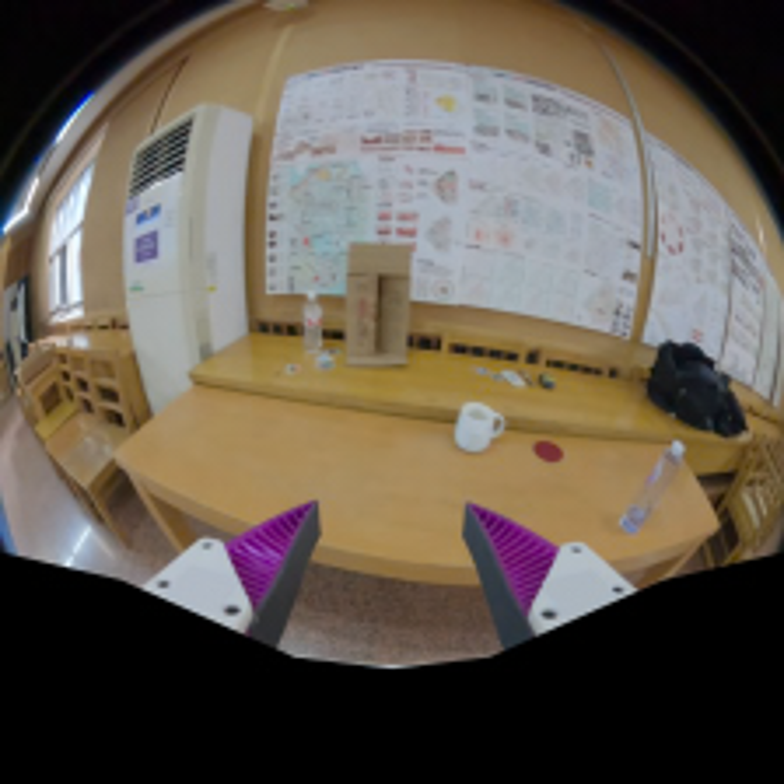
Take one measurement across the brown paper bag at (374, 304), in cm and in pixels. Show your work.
Actual span ~ 20.8 cm
Edge pixels: (348, 304), (407, 304)
Apparent span = 407 - 348 = 59 px
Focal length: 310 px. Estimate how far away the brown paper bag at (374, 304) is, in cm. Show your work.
Distance from the camera = focal length * actual span / apparent span = 310 * 20.8 / 59 = 109.3 cm
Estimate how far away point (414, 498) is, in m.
0.589
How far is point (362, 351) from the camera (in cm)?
109.5
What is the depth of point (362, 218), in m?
1.067
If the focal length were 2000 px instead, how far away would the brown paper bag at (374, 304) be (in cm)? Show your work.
Distance from the camera = focal length * actual span / apparent span = 2000 * 20.8 / 59 = 705.1 cm
